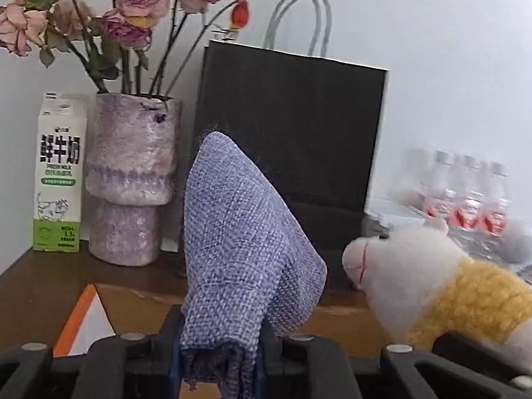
deeper object, the brown cardboard box vs the black paper bag: The black paper bag.
measured depth of the milk carton: 63.0cm.
range to the blue-violet woven cloth: 12.7cm.
